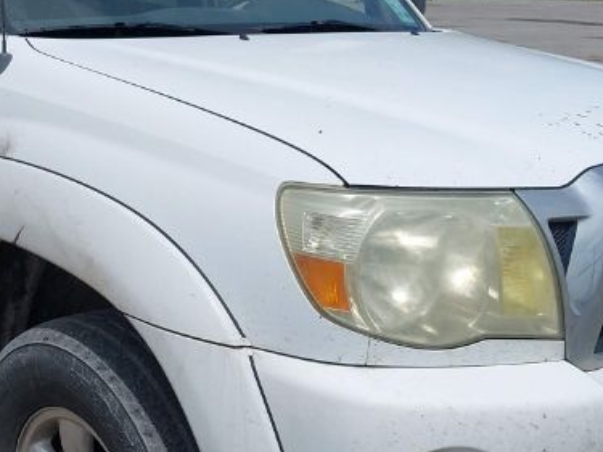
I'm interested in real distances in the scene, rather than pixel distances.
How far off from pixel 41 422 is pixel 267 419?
2.34ft

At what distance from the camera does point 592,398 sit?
2.09 metres

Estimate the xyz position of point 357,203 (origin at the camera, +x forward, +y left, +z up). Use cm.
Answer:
(206, -10, 4)

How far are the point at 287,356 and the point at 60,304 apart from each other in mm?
978

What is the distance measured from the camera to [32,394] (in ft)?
8.02

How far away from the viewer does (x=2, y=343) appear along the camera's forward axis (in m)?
2.86

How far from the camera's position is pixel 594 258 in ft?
7.01

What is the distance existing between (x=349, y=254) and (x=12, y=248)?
39.8 inches

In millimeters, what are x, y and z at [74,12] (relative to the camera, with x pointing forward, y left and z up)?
(3019, 596, 563)

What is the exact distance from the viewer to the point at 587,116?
98.4 inches

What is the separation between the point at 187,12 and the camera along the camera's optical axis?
10.6 ft

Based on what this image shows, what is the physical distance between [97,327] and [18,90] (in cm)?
62

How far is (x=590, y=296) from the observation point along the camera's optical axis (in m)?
2.13

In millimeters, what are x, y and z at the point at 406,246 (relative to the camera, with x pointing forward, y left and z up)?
(2069, -183, -37)

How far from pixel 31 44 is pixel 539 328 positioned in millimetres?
1397

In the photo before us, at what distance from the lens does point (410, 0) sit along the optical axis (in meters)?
4.25

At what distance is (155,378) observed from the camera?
2235mm

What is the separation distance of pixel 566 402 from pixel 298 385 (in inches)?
18.6
